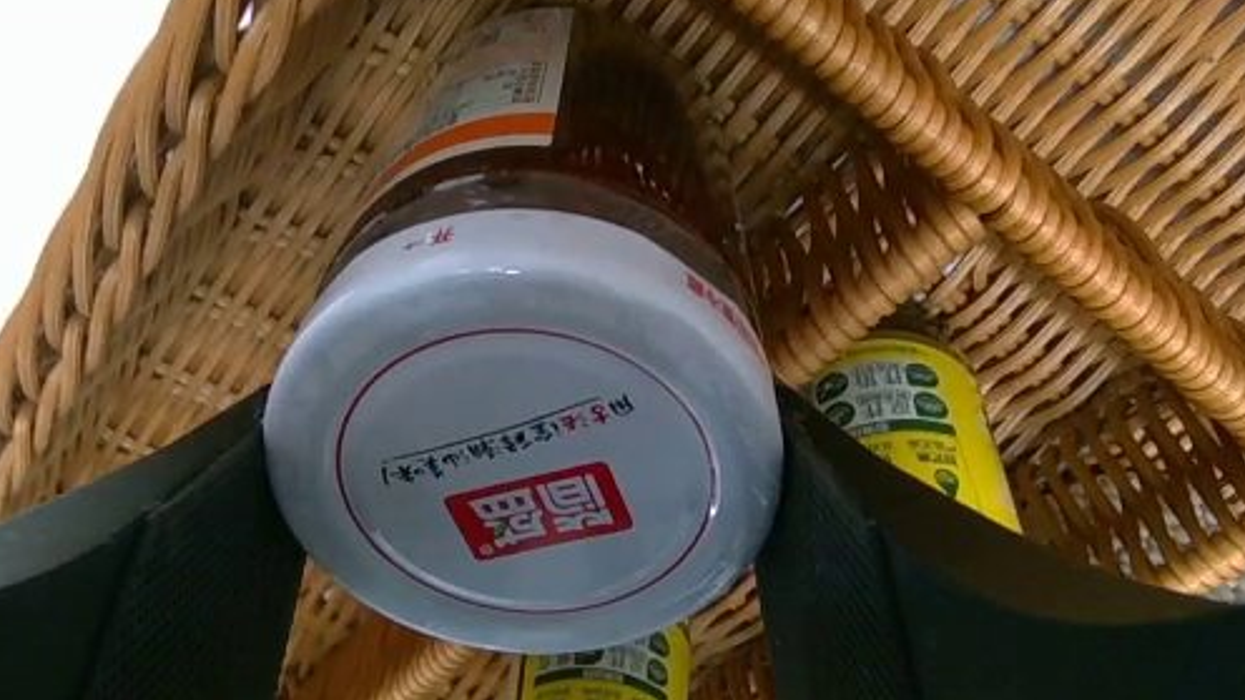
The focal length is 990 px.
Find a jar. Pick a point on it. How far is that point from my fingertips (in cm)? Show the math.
Where the fingertips would meet: pixel (533, 388), depth: about 14.9 cm
Jar: pixel (520, 427), depth: about 11.1 cm
Forward = object depth - fingertip depth = 11.1 - 14.9 = -3.8 cm
Right of the fingertips: about 0.0 cm
Down from the fingertips: about 0.0 cm
Straight-line distance = sqrt(forward^2 + right^2 + down^2) = sqrt((-3.8)^2 + 0.0^2 + 0.0^2) = 3.8 cm
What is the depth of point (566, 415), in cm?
11.0
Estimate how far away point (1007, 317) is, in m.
0.208
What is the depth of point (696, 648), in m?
0.267
